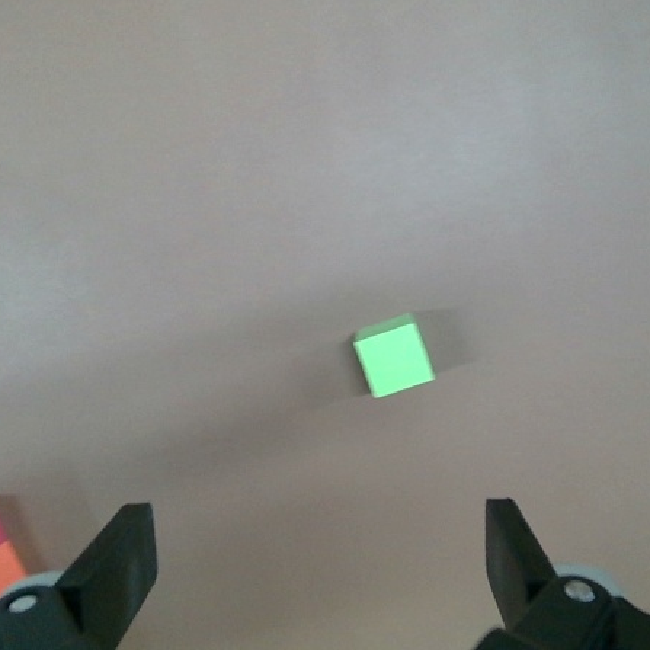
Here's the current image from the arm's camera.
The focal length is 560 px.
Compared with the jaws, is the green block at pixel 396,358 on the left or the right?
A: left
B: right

B: right

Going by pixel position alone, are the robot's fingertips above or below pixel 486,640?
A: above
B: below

A: above

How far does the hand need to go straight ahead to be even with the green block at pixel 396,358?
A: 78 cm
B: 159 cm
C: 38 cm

C: 38 cm

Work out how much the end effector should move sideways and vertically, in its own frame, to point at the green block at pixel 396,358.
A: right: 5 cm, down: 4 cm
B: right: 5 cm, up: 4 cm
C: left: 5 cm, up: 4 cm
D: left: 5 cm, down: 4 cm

A: right: 5 cm, down: 4 cm

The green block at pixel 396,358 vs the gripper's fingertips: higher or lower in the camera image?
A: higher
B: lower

A: higher

